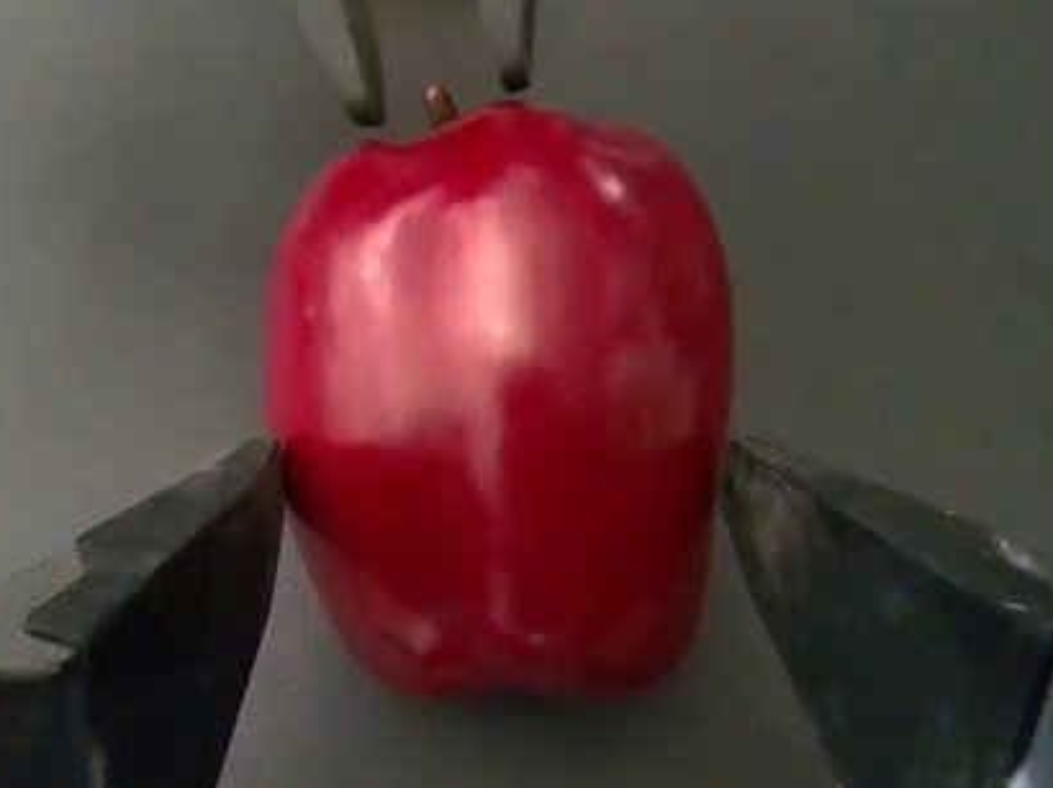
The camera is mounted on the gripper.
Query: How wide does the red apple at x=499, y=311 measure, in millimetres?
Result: I'd say 61 millimetres.
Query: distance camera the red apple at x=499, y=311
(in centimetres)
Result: Somewhere near 9.6 centimetres.
